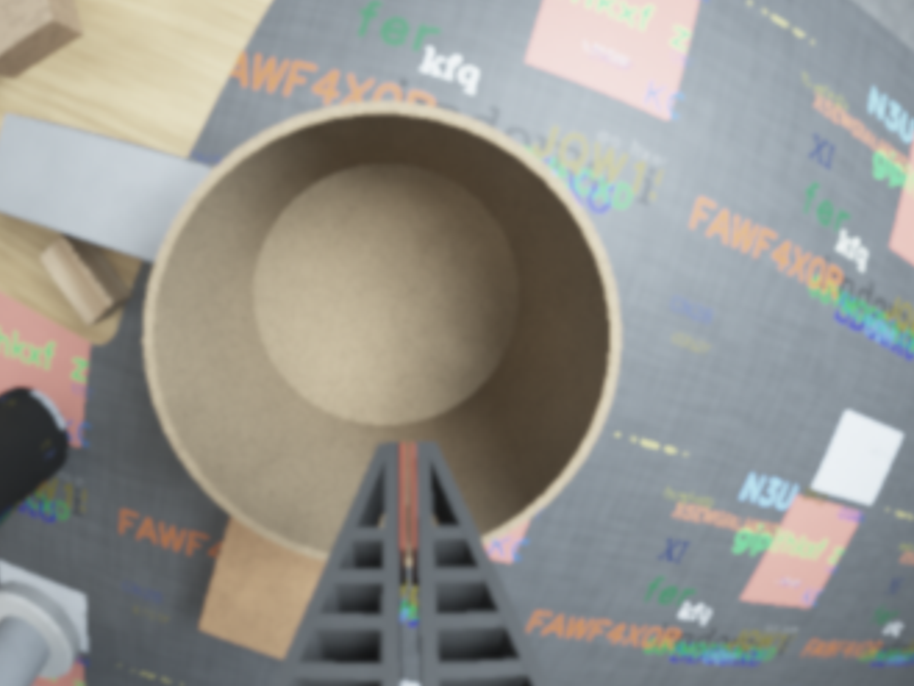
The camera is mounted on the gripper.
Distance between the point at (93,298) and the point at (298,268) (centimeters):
11.6
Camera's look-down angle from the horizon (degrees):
76
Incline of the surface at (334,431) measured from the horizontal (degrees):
85
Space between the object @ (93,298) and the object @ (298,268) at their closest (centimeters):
6.9
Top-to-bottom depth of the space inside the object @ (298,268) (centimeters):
13.1
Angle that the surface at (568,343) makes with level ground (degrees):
88
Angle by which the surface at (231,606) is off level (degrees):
0
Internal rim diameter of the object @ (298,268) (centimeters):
15.8
